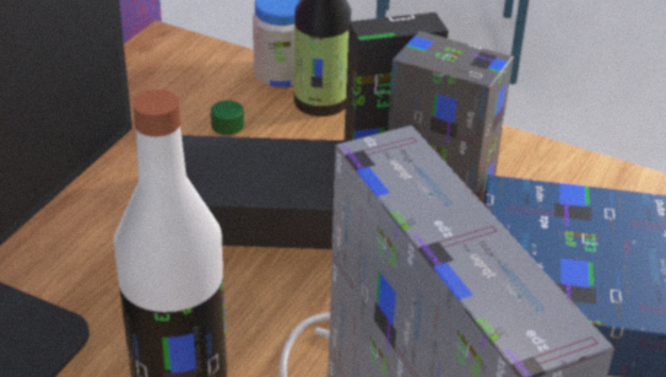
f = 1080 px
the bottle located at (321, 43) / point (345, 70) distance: 0.052 m
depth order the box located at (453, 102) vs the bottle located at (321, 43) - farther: the bottle
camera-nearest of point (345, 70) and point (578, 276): point (578, 276)
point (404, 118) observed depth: 1.021 m
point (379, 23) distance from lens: 1.051 m
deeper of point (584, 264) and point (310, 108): point (310, 108)
